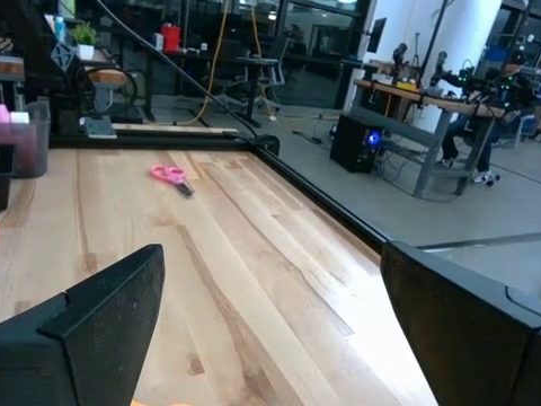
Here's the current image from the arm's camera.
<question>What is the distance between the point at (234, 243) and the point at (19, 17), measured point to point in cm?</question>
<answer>43.2</answer>
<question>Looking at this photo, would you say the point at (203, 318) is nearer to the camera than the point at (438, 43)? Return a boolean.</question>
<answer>True</answer>
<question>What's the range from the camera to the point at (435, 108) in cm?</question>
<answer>321.3</answer>
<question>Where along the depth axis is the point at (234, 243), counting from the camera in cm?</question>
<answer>44.6</answer>
